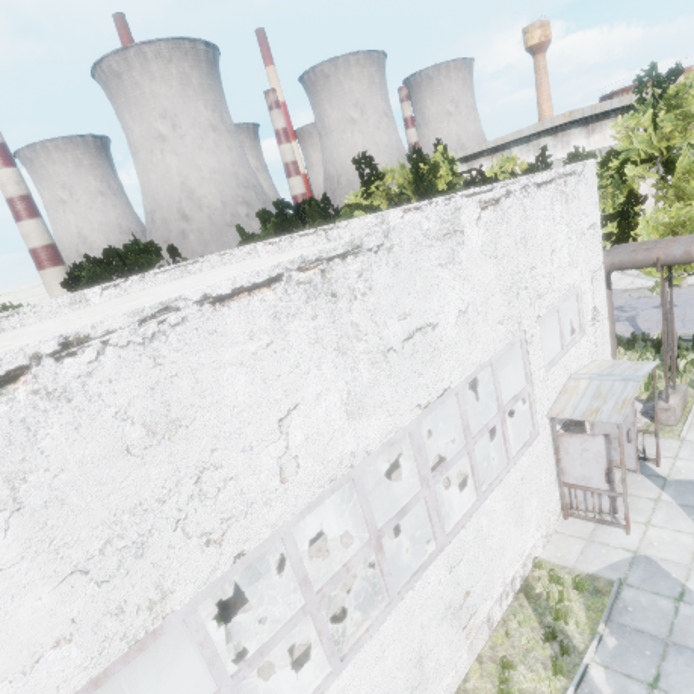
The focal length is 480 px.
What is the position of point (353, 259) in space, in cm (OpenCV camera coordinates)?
(10, -111, 636)

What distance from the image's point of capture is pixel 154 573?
449 cm

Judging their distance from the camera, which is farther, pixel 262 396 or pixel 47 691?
pixel 262 396

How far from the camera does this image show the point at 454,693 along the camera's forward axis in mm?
8126

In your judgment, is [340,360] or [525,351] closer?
[340,360]

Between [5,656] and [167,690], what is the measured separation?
7932mm

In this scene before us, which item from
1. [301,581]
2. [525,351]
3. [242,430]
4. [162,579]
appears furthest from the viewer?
[525,351]

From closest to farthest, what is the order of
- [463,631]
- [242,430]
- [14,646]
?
[14,646], [242,430], [463,631]

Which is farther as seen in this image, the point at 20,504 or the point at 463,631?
the point at 463,631

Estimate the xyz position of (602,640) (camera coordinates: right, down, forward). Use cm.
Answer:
(471, 541, 828)

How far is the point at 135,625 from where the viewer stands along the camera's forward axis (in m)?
4.35

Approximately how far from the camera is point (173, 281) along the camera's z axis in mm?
22898

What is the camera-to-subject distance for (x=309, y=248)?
20.1m

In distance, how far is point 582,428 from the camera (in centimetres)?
1505

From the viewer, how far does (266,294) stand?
542cm

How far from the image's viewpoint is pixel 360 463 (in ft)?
21.3

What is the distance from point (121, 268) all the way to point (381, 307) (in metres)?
28.1

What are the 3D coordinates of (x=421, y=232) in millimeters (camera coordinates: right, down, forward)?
(1133, -1700, 7382)

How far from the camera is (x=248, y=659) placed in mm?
5270

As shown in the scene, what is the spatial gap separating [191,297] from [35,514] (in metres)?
2.25

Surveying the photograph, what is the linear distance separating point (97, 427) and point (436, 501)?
17.7 feet

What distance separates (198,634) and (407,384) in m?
4.12

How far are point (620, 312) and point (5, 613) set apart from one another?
27.4 meters
